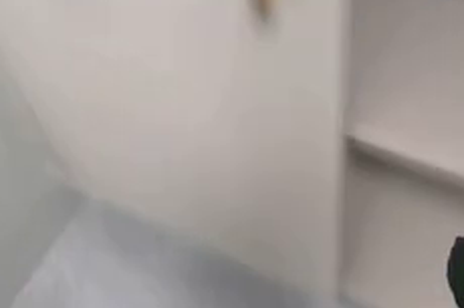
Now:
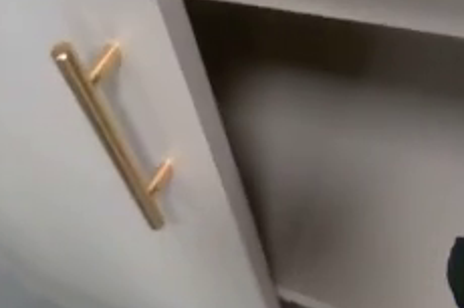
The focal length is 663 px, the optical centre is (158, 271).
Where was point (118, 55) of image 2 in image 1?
out of view
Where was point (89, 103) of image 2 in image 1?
out of view
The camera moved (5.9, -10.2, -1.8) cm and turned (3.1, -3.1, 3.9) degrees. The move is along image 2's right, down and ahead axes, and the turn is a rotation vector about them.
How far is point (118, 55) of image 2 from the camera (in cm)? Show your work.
Same point in image 1: out of view, so can't triangulate
Depth by eye ~ 32.6 cm
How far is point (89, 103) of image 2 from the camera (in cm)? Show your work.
Same point in image 1: out of view, so can't triangulate
Depth by eye ~ 34.0 cm
